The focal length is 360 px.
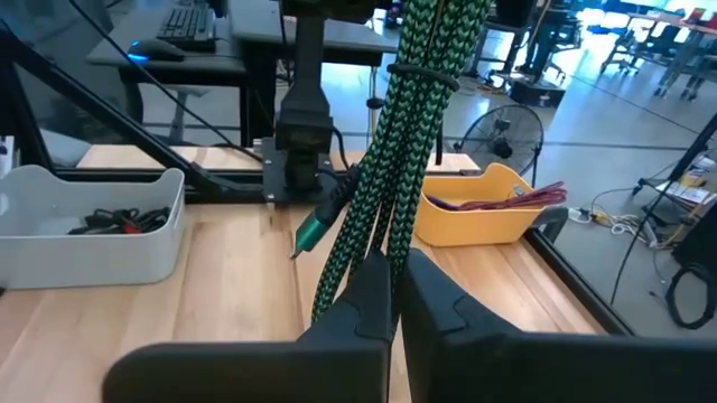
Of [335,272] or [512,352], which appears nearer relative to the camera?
[512,352]

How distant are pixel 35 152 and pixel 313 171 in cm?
35.9

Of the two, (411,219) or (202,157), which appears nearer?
(411,219)

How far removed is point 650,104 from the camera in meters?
4.59

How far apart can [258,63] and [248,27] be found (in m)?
0.09

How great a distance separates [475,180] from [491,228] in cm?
13.8

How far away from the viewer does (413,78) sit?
0.09 meters

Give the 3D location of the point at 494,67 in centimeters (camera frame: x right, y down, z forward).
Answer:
(178.6, -173.8, 460.9)

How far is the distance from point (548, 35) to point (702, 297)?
125.36 inches

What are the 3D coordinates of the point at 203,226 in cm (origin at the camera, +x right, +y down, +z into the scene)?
(-21.5, 3.3, 51.2)

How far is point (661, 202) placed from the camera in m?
2.43

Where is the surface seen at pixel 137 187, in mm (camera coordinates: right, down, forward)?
(-287, -21, 475)

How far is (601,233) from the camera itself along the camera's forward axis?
217.8cm

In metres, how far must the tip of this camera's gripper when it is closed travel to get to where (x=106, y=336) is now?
0.38

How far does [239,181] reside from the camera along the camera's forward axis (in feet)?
1.98

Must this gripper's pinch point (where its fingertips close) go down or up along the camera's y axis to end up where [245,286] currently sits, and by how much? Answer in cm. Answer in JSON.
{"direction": "down", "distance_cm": 8.2}

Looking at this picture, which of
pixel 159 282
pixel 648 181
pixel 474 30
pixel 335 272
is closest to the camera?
pixel 474 30

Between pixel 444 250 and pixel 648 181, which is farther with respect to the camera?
pixel 648 181

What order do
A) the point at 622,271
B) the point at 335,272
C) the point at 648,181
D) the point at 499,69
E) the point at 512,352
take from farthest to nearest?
1. the point at 499,69
2. the point at 648,181
3. the point at 622,271
4. the point at 335,272
5. the point at 512,352

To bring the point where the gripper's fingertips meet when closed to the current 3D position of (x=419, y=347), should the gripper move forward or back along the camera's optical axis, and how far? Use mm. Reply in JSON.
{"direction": "back", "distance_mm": 35}

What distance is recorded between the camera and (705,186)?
94.27 inches

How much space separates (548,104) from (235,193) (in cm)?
438.3

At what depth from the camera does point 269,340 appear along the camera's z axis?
39.9 centimetres

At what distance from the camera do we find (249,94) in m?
0.98

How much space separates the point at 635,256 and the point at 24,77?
8.531 feet

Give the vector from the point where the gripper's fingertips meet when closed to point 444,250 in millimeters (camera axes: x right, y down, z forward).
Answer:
(124, 52, 437)

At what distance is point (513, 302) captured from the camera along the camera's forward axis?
48.0 centimetres
